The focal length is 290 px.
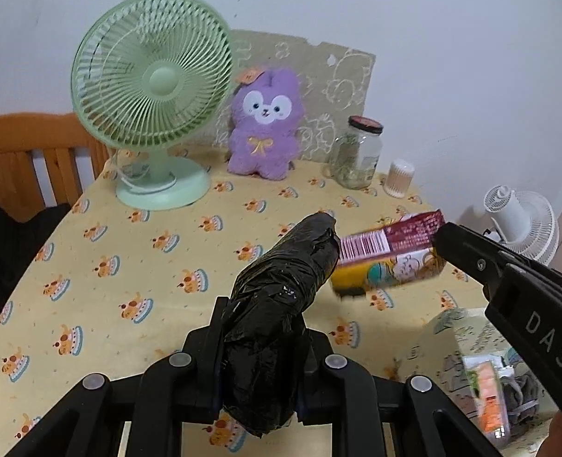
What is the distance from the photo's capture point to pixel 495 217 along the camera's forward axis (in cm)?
60.0

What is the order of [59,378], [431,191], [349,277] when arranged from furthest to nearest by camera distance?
1. [431,191]
2. [59,378]
3. [349,277]

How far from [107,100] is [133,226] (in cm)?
19.2

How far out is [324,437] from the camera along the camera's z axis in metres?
0.20

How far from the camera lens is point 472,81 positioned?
54.0 centimetres

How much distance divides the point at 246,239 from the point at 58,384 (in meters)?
0.30

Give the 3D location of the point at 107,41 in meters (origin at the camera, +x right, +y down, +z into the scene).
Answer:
(-0.184, -0.209, 0.220)

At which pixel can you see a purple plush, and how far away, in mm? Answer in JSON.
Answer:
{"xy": [263, 122], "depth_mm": 498}

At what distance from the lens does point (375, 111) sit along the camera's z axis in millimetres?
592

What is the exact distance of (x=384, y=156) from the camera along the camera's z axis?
663mm

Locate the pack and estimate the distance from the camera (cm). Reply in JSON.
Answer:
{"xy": [386, 247], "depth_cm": 14.4}

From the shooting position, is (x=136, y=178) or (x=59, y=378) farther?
(x=136, y=178)

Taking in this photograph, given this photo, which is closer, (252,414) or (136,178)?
(252,414)

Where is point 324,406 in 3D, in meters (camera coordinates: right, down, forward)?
(0.013, 0.048, 0.066)

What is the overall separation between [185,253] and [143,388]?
1.028 feet

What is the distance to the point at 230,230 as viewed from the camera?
410mm

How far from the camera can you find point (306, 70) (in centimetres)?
53.1

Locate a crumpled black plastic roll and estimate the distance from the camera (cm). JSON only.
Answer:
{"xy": [288, 266], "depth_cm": 10.1}

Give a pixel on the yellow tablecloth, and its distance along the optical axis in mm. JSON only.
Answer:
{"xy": [140, 280], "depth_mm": 309}

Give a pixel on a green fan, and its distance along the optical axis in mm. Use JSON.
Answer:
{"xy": [154, 94], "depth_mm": 280}

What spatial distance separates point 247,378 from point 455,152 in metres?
0.81

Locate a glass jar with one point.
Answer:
(358,152)

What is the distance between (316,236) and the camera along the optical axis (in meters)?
0.12
